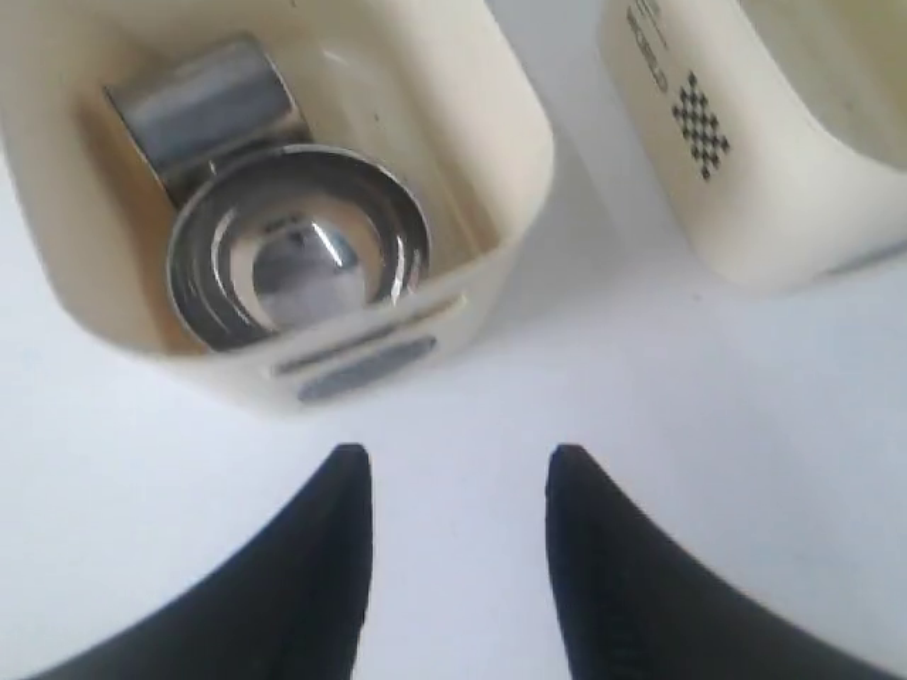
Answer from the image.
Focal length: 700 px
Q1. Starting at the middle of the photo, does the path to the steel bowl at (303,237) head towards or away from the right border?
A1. Away from.

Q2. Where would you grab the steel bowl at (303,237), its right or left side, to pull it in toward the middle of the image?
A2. Right.

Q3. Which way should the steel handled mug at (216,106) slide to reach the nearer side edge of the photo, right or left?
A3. Left.

